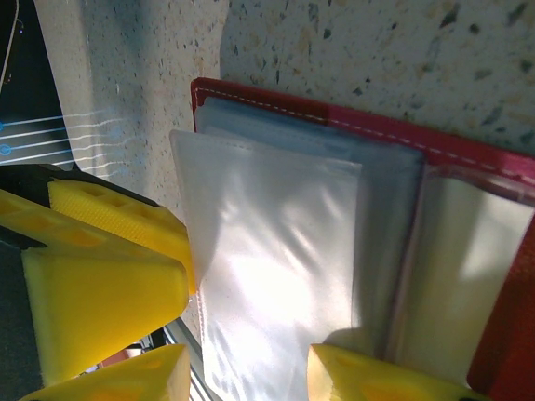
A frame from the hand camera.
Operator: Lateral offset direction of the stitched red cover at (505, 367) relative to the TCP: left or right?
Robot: Right, I think.
